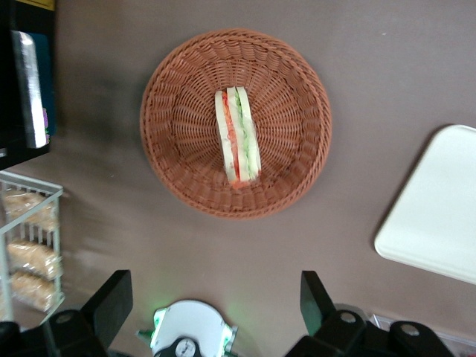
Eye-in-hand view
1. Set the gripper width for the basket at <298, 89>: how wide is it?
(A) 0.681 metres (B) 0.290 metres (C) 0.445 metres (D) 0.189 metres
(B)
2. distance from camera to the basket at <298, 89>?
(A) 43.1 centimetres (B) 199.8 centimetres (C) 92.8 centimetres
(A)
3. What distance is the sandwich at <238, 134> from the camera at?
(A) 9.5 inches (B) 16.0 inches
(B)
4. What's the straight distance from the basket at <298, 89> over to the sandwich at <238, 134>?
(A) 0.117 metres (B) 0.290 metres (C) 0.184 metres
(A)
